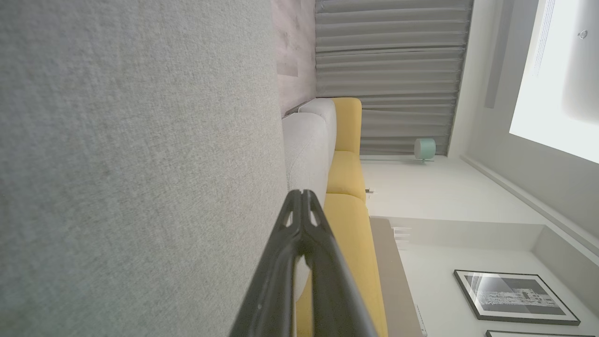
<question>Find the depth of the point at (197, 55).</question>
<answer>The point at (197, 55) sits about 0.5 feet away.</answer>
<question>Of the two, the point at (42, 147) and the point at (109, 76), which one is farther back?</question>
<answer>My answer is the point at (109, 76).</answer>
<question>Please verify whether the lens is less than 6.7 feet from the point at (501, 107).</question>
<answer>no</answer>
